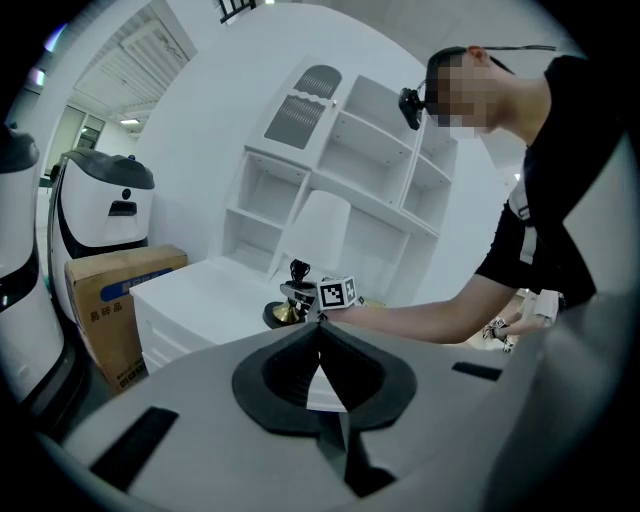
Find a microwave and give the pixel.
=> This photo doesn't show any microwave.
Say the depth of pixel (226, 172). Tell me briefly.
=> 29.2 inches from the camera.
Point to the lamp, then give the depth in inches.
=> (323, 231), 13.4 inches
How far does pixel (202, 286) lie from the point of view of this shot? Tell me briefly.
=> About 15.9 inches.
